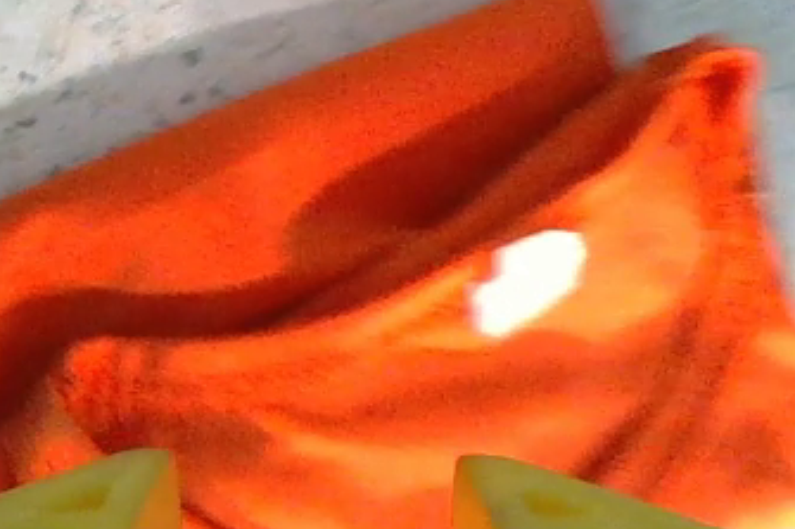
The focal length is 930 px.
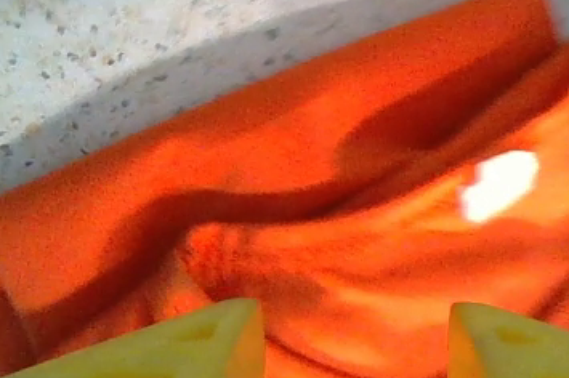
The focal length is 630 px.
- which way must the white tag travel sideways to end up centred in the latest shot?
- Left
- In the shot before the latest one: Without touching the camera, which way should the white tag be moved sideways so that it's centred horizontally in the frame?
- Left
